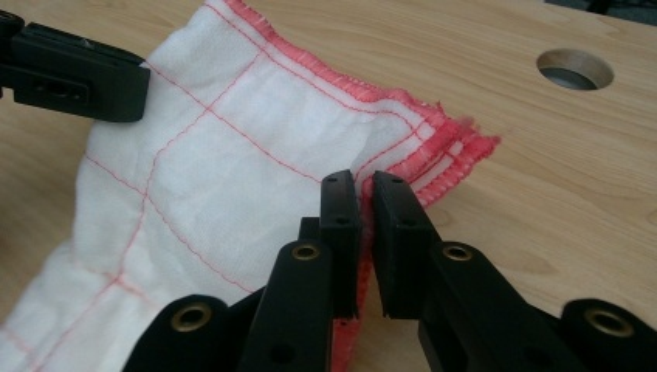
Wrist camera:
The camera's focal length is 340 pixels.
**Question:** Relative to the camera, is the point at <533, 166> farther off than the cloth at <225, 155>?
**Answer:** yes

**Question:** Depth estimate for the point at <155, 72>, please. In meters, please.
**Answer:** ~0.127m

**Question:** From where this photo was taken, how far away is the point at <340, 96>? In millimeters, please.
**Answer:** ~128mm

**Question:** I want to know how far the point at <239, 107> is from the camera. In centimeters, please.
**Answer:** ~13.2cm

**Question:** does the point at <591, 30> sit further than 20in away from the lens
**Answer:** no

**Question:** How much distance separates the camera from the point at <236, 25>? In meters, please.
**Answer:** ~0.132m

